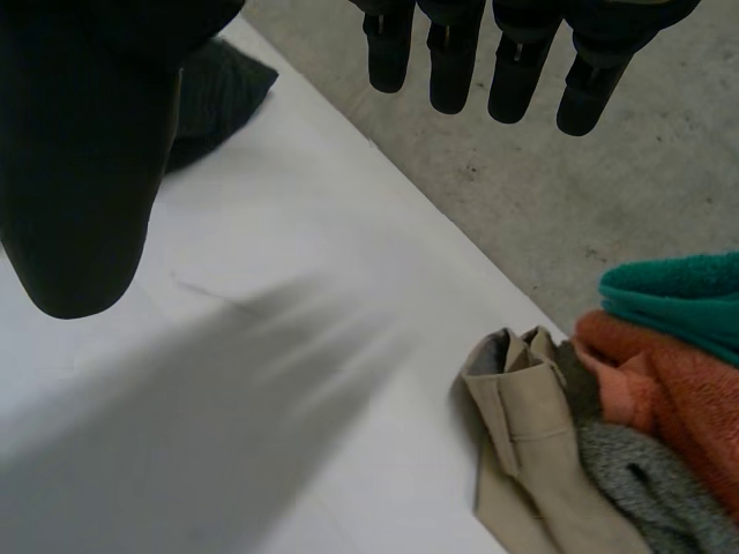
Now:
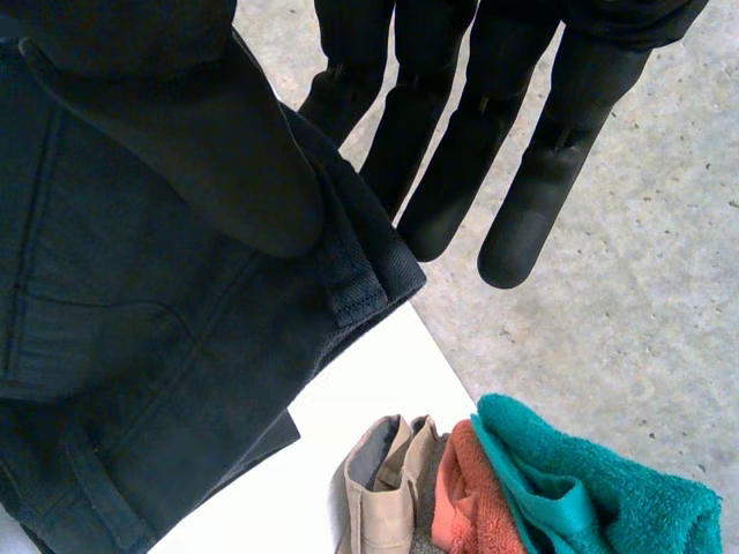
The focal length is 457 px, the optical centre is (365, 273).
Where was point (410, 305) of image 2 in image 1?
[478, 250]
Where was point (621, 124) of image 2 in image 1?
out of view
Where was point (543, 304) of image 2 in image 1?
[628, 209]
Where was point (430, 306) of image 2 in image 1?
[501, 245]
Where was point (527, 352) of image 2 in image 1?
hidden
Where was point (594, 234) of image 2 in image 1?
[671, 114]
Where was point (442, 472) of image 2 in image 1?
[586, 354]
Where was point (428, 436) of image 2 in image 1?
[548, 342]
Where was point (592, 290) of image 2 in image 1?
[684, 177]
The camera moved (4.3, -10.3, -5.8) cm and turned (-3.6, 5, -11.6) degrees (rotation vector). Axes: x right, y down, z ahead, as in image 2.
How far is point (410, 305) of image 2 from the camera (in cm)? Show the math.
Match in image 1: (478, 250)
Lens distortion: small
Corrected for the turn = (478, 250) rotated by (3.6, -5, 11.6) degrees = (442, 241)
Shift in y = 241 - 305 = -64 px
Pixels from centre = 241 - 273 = -32 px
Depth = (focal length · move down - pixels from centre · move ahead) / shift = (457 · (-10.3) - (-32) · (-5.8)) / (-64) = (-4707.1 - 185.6) / (-64) = -4892.7 / (-64) = 76.4 cm
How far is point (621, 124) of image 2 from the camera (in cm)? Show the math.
Match in image 1: out of view, so can't triangulate
Estimated depth ≈ 60.1 cm
